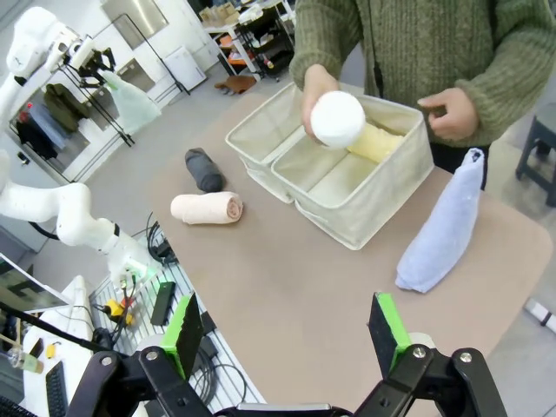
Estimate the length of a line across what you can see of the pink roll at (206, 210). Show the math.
Physical size ≈ 7.7 cm
Opposite edges: (206, 194), (206, 223)
Size in pixels = 223 - 194 = 29 px
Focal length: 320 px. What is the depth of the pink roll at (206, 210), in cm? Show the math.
Distance = focal length * physical size / size in pixels = 320 * 7.7 / 29 = 85.0 cm
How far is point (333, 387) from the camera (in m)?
0.485
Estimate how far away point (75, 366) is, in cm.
86.8
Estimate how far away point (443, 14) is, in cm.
46.3
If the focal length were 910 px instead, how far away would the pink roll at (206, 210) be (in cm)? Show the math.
Distance = focal length * physical size / size in pixels = 910 * 7.7 / 29 = 241.6 cm
